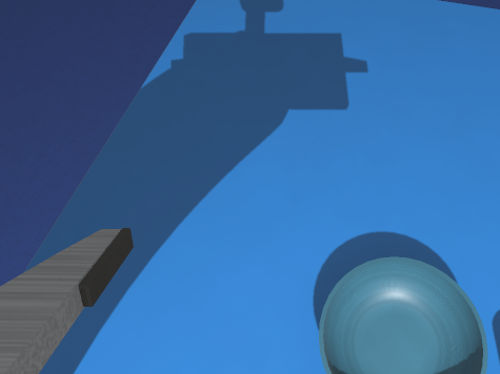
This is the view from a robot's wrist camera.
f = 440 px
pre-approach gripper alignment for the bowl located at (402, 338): Right 62 mm, down 186 mm
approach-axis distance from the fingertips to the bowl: 162 mm
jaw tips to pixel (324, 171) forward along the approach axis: 282 mm
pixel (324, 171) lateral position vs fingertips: Right 6 mm
